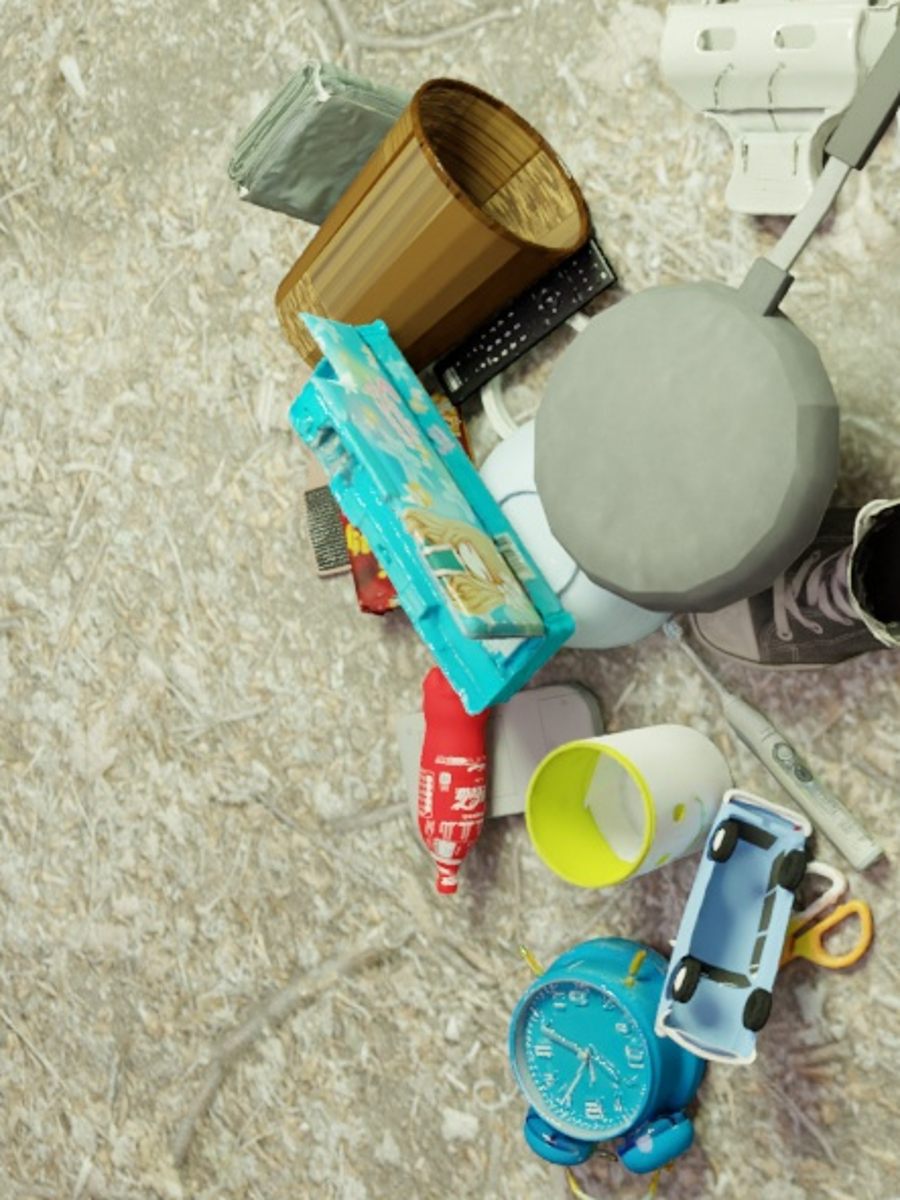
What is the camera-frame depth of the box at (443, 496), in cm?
105.9
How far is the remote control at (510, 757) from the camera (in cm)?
117.7
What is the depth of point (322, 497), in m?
1.242
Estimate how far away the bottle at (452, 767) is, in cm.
115.9
